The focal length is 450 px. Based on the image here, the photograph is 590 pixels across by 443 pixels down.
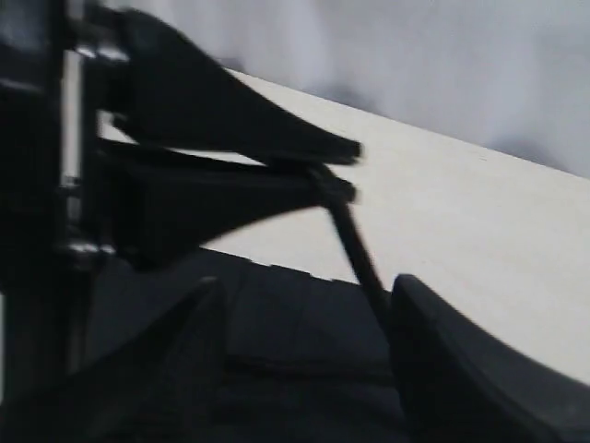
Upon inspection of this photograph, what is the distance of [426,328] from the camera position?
0.091 meters

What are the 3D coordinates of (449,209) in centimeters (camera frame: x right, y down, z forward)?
(13.9, 0.7, 40.7)

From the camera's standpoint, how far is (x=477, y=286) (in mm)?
349

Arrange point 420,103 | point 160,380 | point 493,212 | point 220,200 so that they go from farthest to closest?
1. point 420,103
2. point 493,212
3. point 220,200
4. point 160,380

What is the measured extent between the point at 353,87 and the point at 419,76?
0.078 meters

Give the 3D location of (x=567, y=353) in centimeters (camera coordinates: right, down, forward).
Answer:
(18.5, 10.2, 31.0)

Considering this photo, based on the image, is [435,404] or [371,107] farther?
[371,107]

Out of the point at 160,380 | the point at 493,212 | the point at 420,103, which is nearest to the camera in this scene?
the point at 160,380

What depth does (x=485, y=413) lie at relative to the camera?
0.209ft

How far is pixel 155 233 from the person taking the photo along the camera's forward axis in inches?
3.96

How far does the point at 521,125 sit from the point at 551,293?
172 mm

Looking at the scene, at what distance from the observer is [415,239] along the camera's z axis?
1.253 ft

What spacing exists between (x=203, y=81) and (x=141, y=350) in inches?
2.19

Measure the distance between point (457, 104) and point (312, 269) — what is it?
23.4cm

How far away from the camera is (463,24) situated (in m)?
0.405

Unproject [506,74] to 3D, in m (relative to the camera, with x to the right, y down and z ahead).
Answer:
(0.192, -0.116, 0.414)

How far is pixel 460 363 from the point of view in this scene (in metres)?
0.075

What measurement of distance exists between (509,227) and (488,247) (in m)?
0.034

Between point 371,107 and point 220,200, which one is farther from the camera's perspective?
point 371,107

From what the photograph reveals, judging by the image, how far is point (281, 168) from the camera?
11.9 centimetres

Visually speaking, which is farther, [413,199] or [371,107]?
[371,107]

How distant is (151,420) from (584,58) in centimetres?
42.9

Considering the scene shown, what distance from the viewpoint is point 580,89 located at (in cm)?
39.1
